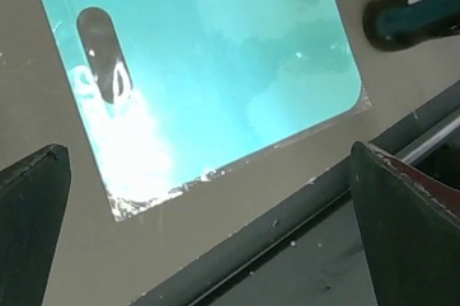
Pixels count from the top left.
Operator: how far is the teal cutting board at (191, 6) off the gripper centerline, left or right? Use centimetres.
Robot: left by 1.6 centimetres
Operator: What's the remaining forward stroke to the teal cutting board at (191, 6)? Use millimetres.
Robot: 273 millimetres
